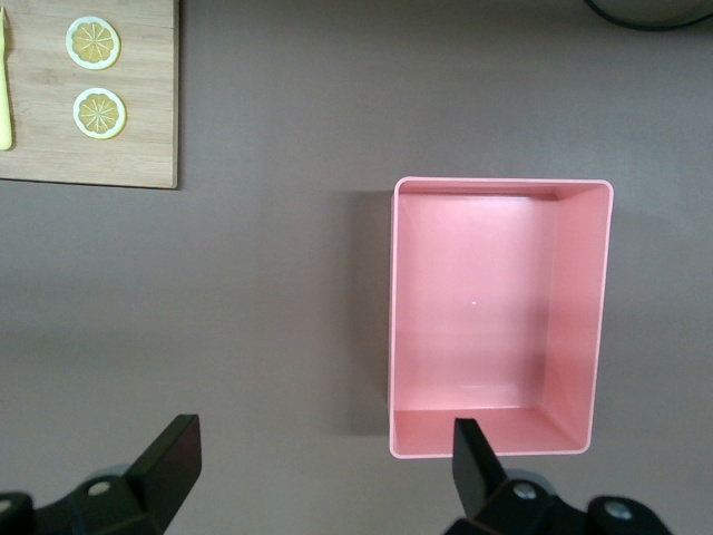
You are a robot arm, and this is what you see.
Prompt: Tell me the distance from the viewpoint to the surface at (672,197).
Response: ~574 mm

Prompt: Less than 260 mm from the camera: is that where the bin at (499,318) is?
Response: no

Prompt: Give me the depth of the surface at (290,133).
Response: ~538 mm

